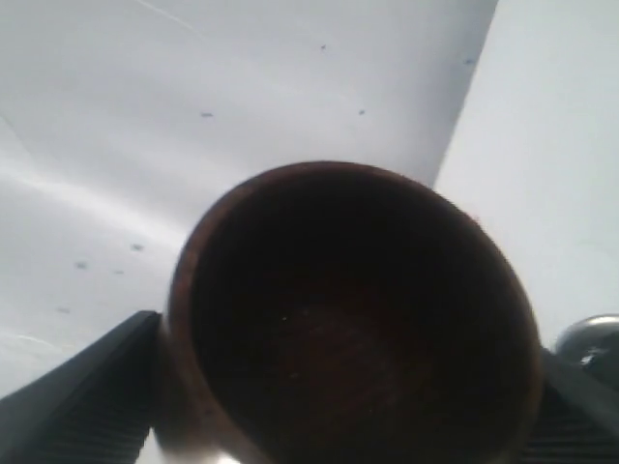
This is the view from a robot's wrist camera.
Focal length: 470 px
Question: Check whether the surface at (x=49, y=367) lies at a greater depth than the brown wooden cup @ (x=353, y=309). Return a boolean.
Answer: true

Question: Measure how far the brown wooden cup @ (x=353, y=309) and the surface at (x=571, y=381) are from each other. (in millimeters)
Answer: 64 mm

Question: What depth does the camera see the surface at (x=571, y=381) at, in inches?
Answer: 3.3 in

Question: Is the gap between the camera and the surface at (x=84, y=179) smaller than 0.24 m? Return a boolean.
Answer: false

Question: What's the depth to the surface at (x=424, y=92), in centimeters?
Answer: 56.2 cm

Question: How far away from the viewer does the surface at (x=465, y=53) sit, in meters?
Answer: 0.552 m

